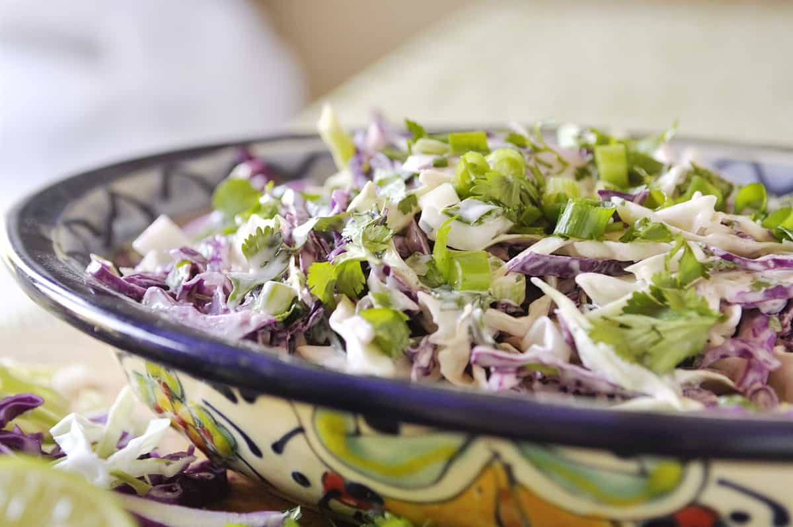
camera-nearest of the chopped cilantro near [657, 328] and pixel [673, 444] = Pixel [673, 444]
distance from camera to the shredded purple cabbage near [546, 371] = 333 millimetres
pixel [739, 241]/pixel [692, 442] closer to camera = Pixel [692, 442]
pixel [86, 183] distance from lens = 501 millimetres
